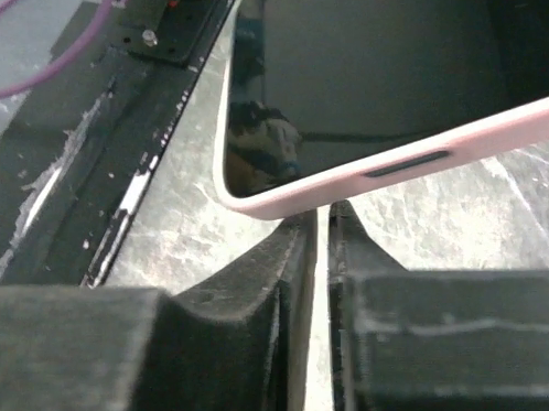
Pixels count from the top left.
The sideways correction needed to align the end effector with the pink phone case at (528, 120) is 3.7 centimetres to the right.
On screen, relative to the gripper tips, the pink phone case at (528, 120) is higher.
